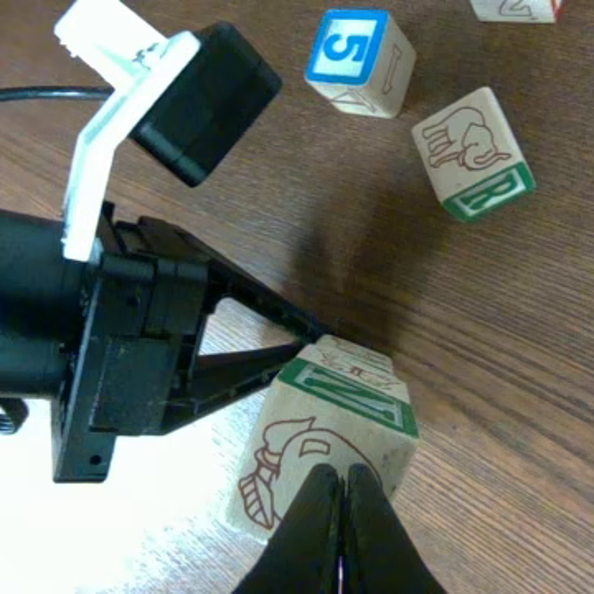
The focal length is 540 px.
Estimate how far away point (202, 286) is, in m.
0.146
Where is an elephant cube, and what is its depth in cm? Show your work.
Pixel: (472, 159)
Opposite edges: (447, 107), (496, 206)
Apparent size = sqrt((496 - 447)^2 + (206 - 107)^2) = 110 px
Physical size ≈ 4.0 cm
Depth = focal length * physical size / apparent size = 540 * 4.0 / 110 = 19.6 cm
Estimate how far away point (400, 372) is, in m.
0.215
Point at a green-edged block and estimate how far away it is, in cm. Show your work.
Pixel: (469, 205)
Opposite edges: (451, 214), (530, 174)
Apparent size = sqrt((530 - 451)^2 + (214 - 174)^2) = 89 px
Physical size ≈ 3.1 cm
Depth = focal length * physical size / apparent size = 540 * 3.1 / 89 = 18.8 cm
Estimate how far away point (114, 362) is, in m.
0.141
